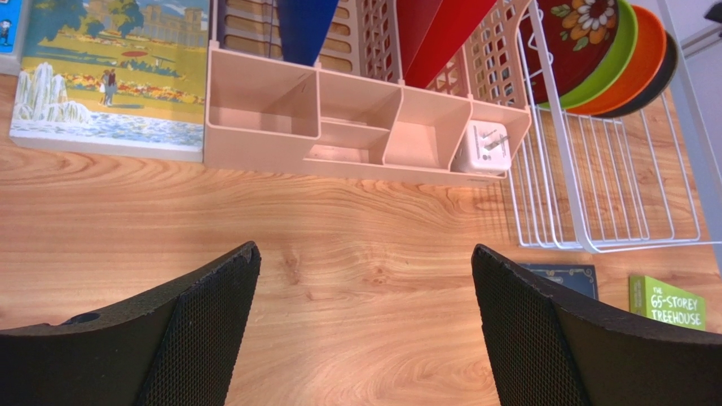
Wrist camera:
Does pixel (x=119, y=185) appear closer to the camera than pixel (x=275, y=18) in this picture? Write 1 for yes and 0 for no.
1
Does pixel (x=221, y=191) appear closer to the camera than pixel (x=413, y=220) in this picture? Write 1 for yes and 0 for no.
1
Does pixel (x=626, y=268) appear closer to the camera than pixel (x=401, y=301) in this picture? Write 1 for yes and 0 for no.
0
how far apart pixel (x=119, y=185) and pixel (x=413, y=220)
28 centimetres.
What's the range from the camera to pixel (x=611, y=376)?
6 centimetres.
